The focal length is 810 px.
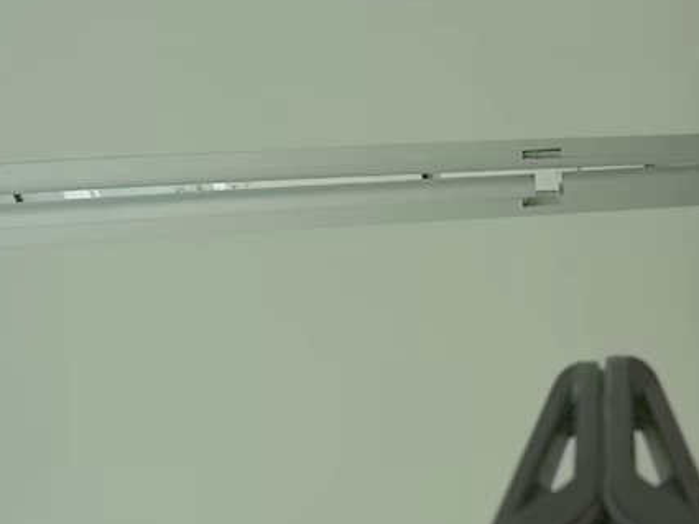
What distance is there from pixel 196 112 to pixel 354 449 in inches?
16.05

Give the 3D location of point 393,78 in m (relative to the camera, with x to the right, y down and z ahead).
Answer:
(0.040, -0.155, 0.716)

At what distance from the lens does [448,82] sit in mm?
710

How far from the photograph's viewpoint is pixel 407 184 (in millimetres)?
761

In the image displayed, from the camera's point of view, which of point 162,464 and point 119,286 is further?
point 162,464

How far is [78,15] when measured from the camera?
735 millimetres

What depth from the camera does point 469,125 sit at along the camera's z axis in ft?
2.38

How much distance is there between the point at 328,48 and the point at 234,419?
0.43 meters

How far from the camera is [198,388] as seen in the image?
92.0cm

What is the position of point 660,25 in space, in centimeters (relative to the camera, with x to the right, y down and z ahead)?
(25.4, -19.9, 64.8)

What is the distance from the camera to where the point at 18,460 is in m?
1.00

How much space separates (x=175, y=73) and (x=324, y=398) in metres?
0.36

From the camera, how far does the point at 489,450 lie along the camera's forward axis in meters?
0.92

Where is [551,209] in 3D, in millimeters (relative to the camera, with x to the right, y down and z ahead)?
(189, -50, 755)

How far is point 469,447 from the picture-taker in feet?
3.02

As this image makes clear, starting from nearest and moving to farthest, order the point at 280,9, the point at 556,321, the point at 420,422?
the point at 280,9 < the point at 556,321 < the point at 420,422

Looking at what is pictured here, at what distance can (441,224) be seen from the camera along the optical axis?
0.78 m

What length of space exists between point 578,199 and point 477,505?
16.60 inches

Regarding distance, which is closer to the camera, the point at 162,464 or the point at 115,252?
the point at 115,252

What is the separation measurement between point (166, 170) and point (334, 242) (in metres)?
0.16

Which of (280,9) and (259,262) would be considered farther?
(259,262)

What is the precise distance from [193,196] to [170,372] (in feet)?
0.71

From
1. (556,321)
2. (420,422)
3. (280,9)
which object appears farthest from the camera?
(420,422)
